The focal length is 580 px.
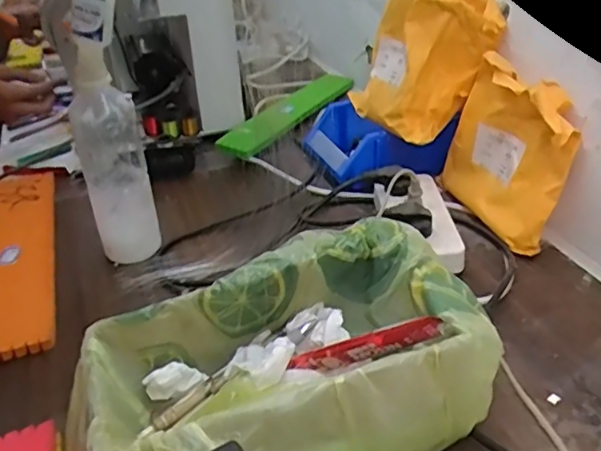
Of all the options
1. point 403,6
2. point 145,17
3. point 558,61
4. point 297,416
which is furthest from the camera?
point 145,17

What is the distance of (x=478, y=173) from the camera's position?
0.666 metres

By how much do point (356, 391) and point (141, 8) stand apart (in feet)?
2.520

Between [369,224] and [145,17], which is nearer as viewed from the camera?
[369,224]

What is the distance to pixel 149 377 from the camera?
41.3 cm

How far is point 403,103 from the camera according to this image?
67.1 cm

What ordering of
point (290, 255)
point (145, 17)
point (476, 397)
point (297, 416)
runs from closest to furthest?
point (297, 416) → point (476, 397) → point (290, 255) → point (145, 17)

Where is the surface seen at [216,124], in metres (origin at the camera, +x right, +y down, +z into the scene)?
(-0.122, -0.147, 0.845)

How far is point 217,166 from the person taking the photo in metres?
0.824

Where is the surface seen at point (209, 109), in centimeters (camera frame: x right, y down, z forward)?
(-12.9, -16.5, 82.8)

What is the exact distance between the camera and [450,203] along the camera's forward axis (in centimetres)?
68.2

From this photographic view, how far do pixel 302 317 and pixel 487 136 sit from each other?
12.73 inches

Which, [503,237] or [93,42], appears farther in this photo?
[503,237]

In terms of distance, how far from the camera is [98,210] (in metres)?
0.591

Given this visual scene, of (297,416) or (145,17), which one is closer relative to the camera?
(297,416)

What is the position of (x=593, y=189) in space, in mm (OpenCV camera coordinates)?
(292, -35, 581)

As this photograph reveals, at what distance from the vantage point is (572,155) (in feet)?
1.822

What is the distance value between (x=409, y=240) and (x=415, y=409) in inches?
5.04

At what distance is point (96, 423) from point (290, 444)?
4.50 inches

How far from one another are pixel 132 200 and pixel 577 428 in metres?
0.456

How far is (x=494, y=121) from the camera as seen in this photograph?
627 mm

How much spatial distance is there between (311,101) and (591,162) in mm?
476

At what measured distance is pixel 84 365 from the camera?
38.6 centimetres
